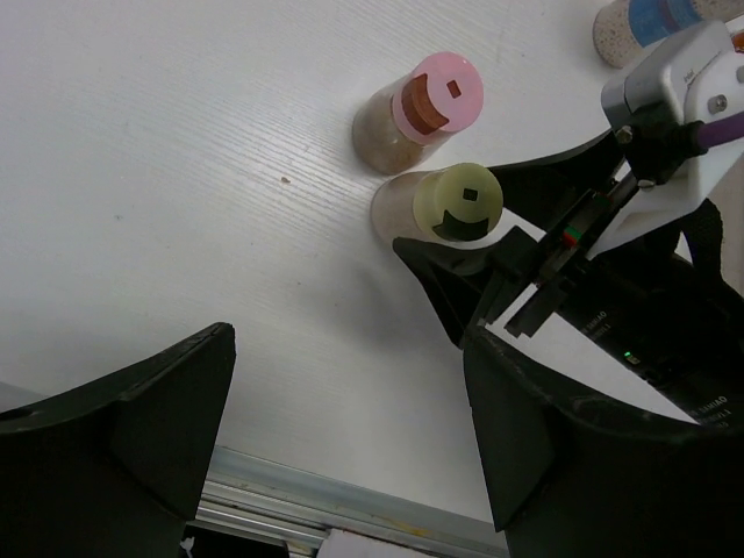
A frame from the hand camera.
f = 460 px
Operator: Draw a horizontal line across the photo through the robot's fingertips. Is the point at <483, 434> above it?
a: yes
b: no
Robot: b
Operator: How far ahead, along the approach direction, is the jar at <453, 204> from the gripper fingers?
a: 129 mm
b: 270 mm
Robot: a
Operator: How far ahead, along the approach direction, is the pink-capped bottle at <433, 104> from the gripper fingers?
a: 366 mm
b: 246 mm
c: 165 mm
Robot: c
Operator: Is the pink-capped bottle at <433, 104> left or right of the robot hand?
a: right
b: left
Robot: a
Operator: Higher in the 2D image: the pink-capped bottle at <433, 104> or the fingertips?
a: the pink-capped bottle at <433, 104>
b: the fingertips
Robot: a
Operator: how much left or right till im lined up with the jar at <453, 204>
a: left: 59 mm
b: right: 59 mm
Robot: b
